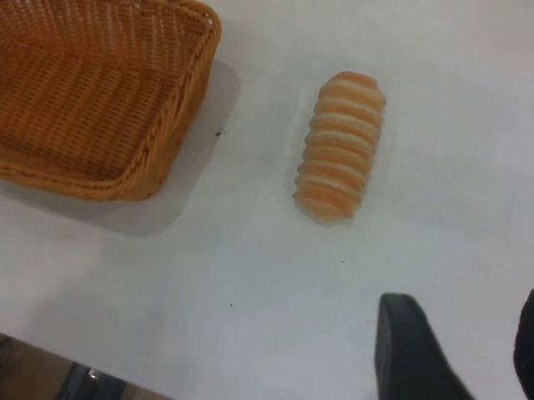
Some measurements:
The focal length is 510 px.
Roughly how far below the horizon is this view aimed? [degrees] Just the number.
66
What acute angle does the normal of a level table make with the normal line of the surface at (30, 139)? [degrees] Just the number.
2
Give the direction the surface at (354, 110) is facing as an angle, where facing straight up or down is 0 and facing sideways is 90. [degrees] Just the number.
12
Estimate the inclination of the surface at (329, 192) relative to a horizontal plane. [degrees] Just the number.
15
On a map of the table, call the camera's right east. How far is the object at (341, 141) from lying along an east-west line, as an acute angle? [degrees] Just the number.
74
